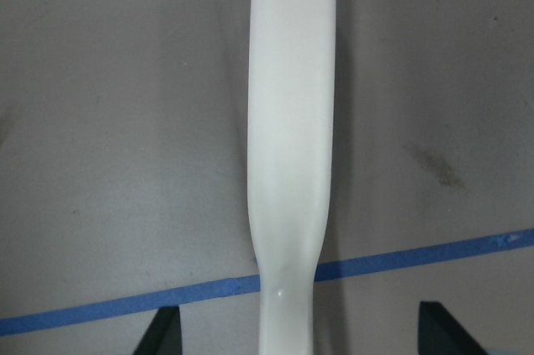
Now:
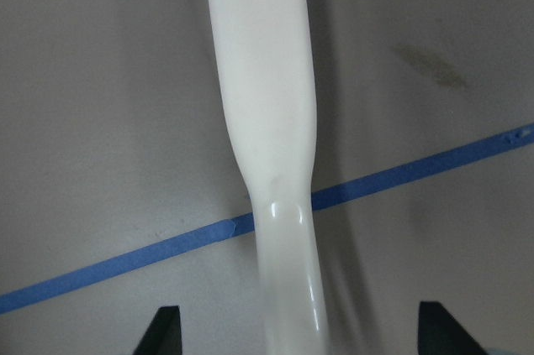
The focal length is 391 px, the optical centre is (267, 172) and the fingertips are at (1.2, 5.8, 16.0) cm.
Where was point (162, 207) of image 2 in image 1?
[175, 258]
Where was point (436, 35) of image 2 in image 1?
[443, 139]
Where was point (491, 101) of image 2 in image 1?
[486, 205]
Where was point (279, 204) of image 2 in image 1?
[286, 290]
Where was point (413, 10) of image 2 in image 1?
[425, 114]
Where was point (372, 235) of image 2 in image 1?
[362, 311]
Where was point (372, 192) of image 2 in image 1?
[367, 272]
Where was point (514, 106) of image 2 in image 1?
[506, 212]
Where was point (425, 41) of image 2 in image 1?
[433, 143]
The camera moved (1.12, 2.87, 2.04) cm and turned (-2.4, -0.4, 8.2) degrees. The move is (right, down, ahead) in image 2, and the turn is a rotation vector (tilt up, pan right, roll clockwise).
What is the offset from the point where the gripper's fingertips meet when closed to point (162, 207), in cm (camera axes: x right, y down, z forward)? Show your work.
In image 1: (175, 258)
Lens distortion: small
With the camera's turn undone = (175, 258) rotated by (2.4, 0.4, -8.2) degrees = (191, 253)
Parallax in y = 253 - 207 = 46 px
Pixels from centre = 253 - 172 = 81 px
Depth = (focal length × move down - pixels from centre × move ahead) / parallax = (391 × 2.87 - 81 × 2.04) / 46 = (1122.17 - 165.24) / 46 = 956.93 / 46 = 20.8 cm
Right of the camera = (x - centre x) × depth / focal length = (162 - 267) × 20.8 / 391 = -5.6 cm
Down from the camera = (y - centre y) × depth / focal length = (207 - 172) × 20.8 / 391 = 1.9 cm
Offset = (right, down, depth) - fingertips = (-5.6, 1.9, 20.8) - (1.2, 5.8, 16.0) = (-6.8, -3.9, 4.8) cm
Between the fingers? no
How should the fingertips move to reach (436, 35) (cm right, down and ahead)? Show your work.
In image 1: (443, 139)
Lens distortion: small
With the camera's turn undone = (443, 139) rotated by (2.4, 0.4, -8.2) degrees = (440, 97)
Parallax in y = 97 - 35 = 62 px
Pixels from centre = 97 - 172 = -75 px
Depth = (focal length × move down - pixels from centre × move ahead) / parallax = (391 × 2.87 - (-75) × 2.04) / 62 = (1122.17 - (-153)) / 62 = 1275.17 / 62 = 20.6 cm
Right of the camera = (x - centre x) × depth / focal length = (436 - 267) × 20.6 / 391 = 8.9 cm
Down from the camera = (y - centre y) × depth / focal length = (35 - 172) × 20.6 / 391 = -7.2 cm
Offset = (right, down, depth) - fingertips = (8.9, -7.2, 20.6) - (1.2, 5.8, 16.0) = (7.7, -13.0, 4.6) cm
Between the fingers? no
